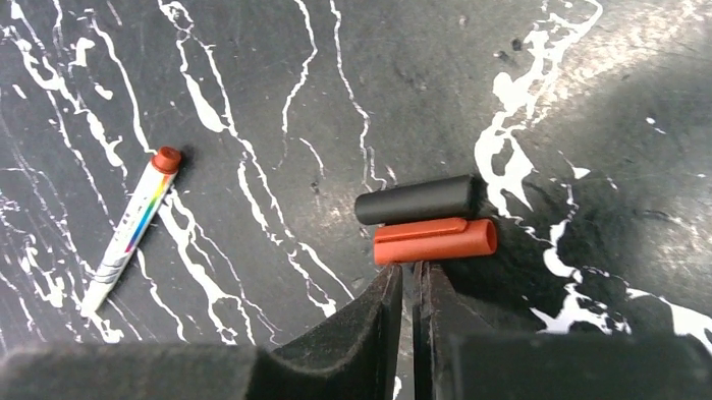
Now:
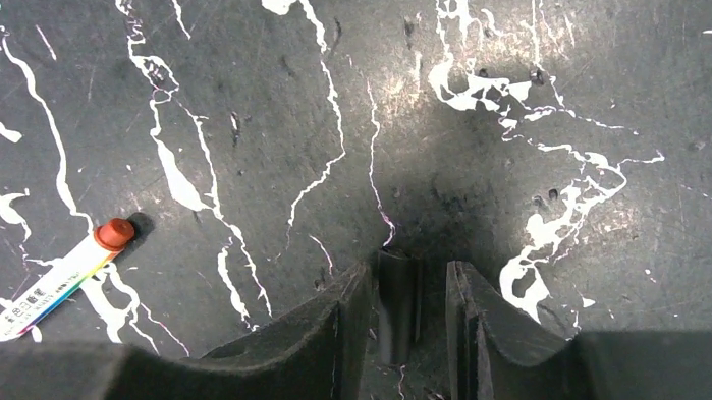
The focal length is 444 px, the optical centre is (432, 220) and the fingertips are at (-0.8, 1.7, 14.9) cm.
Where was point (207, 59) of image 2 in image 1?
out of view
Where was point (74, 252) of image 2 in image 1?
[143, 179]
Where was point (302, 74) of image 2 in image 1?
out of view
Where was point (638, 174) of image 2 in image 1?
out of view
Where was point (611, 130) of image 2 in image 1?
out of view
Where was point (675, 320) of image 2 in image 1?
[702, 181]
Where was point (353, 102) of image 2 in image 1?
out of view
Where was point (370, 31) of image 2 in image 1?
out of view
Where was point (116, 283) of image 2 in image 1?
[178, 207]
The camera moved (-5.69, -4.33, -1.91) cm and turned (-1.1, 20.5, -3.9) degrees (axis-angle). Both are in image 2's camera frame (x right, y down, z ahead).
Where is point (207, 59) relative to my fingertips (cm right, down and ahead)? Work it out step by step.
Match in image 1: out of view, so can't triangulate
Depth ≈ 14.2 cm
Right of the camera = (x - centre x) · depth / focal length = (207 - 432) · 14.2 / 444 = -7.2 cm
Down from the camera = (y - centre y) · depth / focal length = (59 - 220) · 14.2 / 444 = -5.1 cm
Offset = (right, down, depth) - fingertips = (-7.2, -5.1, 14.2) - (-0.8, 1.7, 14.9) = (-6.4, -6.8, -0.7) cm
Between the fingers? no
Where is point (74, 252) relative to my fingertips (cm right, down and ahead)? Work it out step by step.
Match in image 1: (143, 179)
Lens distortion: small
Without the rotation = (143, 179) rotated by (1.1, -20.5, 3.9) degrees = (-165, 117)
Parallax in x = -165 - 74 = -239 px
Pixels from centre = -165 - 432 = -597 px
Depth = (focal length · move right - pixels from centre · move ahead) / parallax = (444 · (-5.69) - (-597) · (-1.91)) / (-239) = (-2526.36 - 1140.27) / (-239) = -3666.63 / (-239) = 15.3 cm
Right of the camera ≈ -12.5 cm
Down from the camera ≈ 1.2 cm
Offset = (right, down, depth) - fingertips = (-12.5, 1.2, 15.3) - (-0.8, 1.7, 14.9) = (-11.7, -0.5, 0.4) cm
Between the fingers? no
